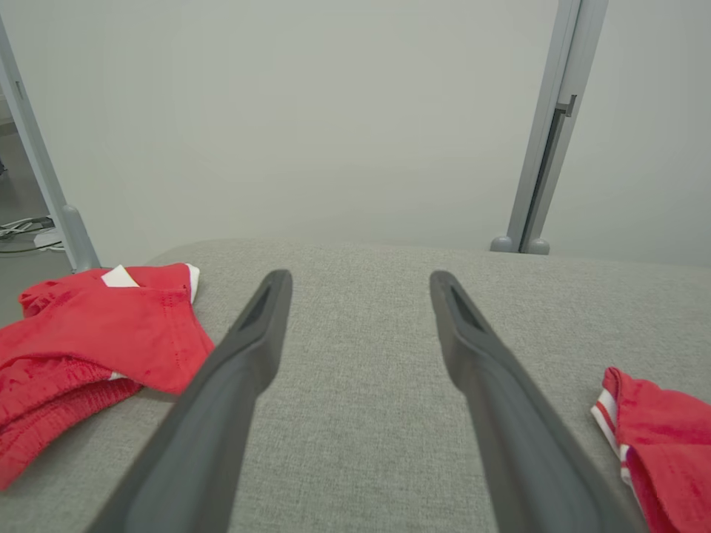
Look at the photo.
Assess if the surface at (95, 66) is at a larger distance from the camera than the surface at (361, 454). Yes
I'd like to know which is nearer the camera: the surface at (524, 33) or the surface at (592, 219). The surface at (524, 33)
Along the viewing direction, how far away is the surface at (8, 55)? 26.7 in
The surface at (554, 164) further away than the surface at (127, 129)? No
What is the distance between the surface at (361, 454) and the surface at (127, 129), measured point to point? 31.2 in
